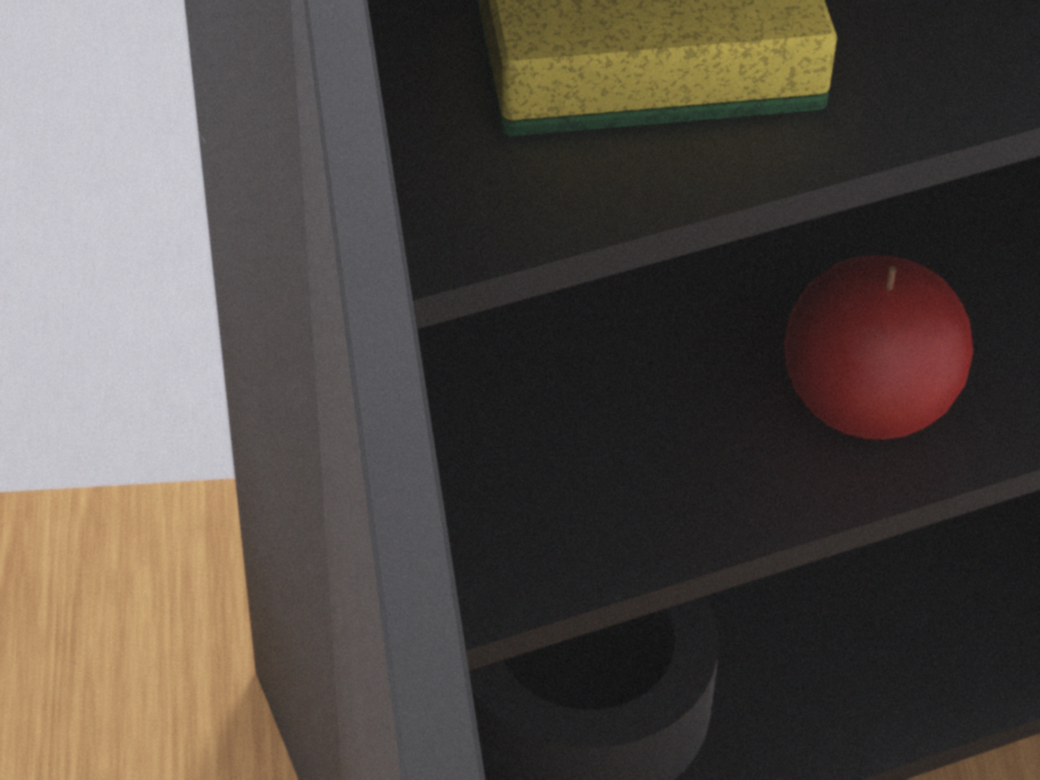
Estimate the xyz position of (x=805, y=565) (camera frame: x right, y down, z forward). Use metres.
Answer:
(0.132, 0.081, 1.166)

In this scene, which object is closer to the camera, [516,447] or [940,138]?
[940,138]

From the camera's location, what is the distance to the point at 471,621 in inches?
35.78

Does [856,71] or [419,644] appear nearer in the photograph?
[419,644]

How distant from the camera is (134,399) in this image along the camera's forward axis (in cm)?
223.2

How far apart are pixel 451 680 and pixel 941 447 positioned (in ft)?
1.840

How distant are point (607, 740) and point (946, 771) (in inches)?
6.57

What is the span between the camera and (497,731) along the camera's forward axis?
105.8 centimetres

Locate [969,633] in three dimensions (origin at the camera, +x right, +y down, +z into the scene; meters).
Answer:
(0.204, 0.111, 1.142)

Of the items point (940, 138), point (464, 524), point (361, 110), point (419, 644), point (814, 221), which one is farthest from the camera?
point (814, 221)

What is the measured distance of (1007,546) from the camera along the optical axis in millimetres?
1176

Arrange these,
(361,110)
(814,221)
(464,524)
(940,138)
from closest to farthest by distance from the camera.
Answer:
(361,110) < (940,138) < (464,524) < (814,221)

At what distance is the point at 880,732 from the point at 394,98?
1.411 feet

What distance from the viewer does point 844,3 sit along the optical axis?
33.43 inches

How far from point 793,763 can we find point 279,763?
225 mm

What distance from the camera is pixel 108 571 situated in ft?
3.848

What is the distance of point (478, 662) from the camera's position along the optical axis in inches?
35.79

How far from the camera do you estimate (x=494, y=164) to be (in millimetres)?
794

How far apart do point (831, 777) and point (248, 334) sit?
352 mm

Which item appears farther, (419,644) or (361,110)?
(361,110)

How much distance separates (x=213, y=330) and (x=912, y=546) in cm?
121.3

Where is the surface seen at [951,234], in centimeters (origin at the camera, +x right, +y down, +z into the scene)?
(17.9, -6.5, 104.4)

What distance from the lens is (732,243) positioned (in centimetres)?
103.8
